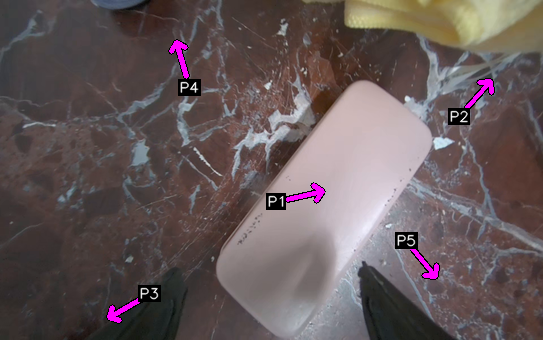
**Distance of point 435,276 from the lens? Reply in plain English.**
Roughly 14.6 cm.

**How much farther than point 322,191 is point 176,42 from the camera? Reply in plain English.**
4.5 cm farther.

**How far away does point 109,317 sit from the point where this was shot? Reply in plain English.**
14.6 cm from the camera.

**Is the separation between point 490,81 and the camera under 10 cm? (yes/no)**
No.

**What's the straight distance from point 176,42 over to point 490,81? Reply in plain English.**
Estimated: 27.2 cm.

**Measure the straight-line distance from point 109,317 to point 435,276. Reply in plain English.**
Close to 25.2 cm.

